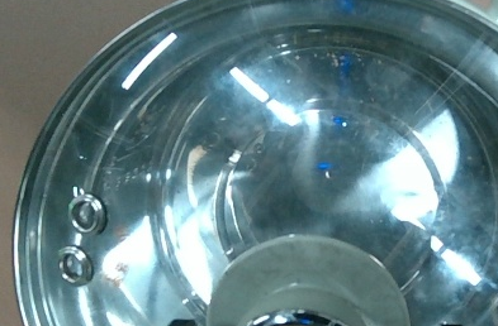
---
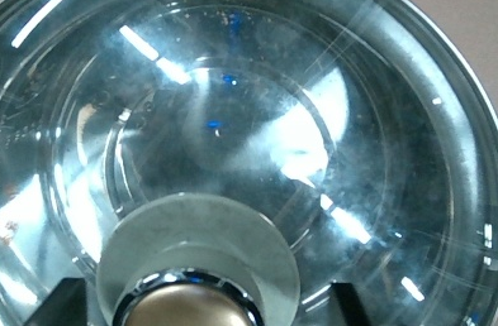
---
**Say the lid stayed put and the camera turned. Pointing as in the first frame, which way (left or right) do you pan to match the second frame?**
right

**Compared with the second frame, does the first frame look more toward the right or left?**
left

